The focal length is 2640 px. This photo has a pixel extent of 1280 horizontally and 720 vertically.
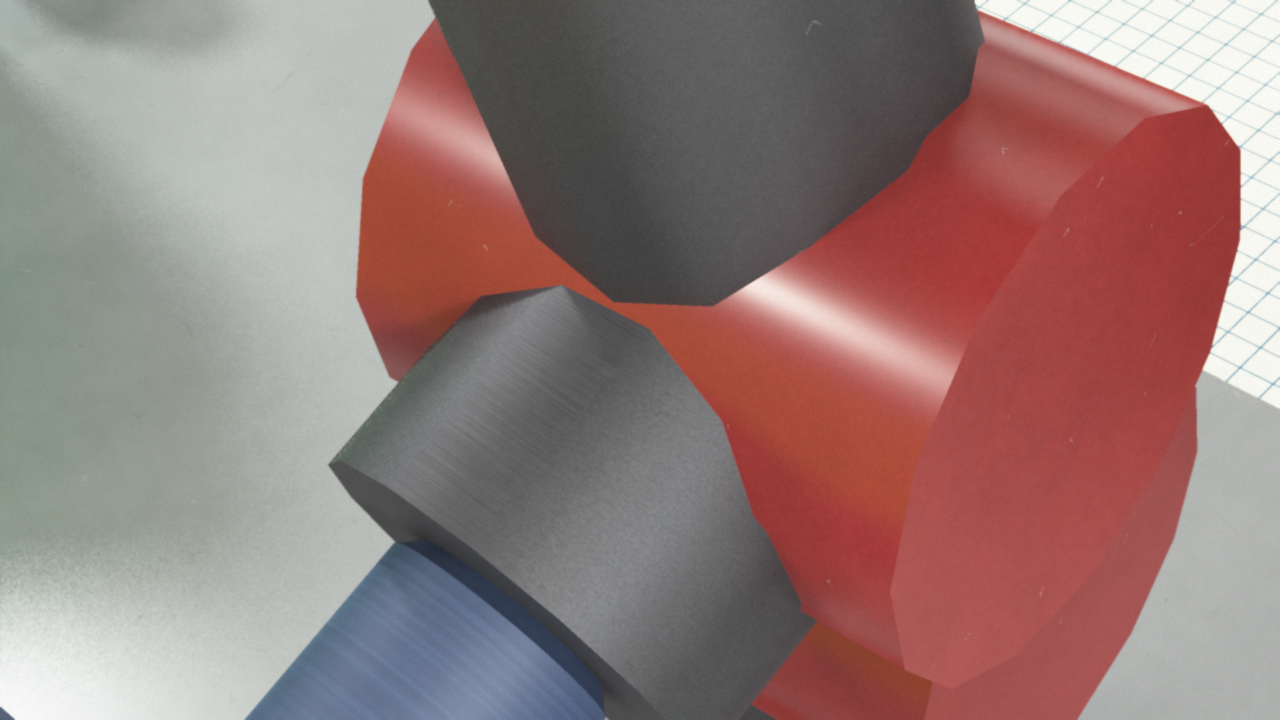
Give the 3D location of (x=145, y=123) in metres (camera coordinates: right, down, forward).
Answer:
(-0.159, -0.076, 0.846)

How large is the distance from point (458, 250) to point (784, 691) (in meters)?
0.127

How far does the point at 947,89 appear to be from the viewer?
35.9 cm

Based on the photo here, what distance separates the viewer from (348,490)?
0.408m

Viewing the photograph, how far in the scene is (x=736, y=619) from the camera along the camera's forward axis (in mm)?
373

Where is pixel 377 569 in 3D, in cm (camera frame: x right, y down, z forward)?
(-3.9, 3.1, 38.8)

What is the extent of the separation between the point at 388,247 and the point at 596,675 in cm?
7.2

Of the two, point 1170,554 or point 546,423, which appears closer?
point 546,423

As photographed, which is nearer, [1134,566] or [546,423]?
[546,423]

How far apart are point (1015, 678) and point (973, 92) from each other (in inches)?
5.95

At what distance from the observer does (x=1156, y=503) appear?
1.648 ft

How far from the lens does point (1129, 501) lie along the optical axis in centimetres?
42.1

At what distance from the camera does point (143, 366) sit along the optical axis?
76.1cm

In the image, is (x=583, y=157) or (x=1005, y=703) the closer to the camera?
(x=583, y=157)

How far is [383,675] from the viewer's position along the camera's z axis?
14.67 inches

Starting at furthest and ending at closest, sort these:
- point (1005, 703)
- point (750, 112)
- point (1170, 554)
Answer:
point (1170, 554) > point (1005, 703) > point (750, 112)

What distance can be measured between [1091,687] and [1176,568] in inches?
6.99

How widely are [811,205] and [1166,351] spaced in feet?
0.266

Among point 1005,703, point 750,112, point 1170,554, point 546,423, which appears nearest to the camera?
point 750,112

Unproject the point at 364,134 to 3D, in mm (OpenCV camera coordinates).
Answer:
(-87, -72, 837)

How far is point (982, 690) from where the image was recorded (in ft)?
1.540

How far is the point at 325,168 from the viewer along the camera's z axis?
0.825 m

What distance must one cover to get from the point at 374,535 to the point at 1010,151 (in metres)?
0.381
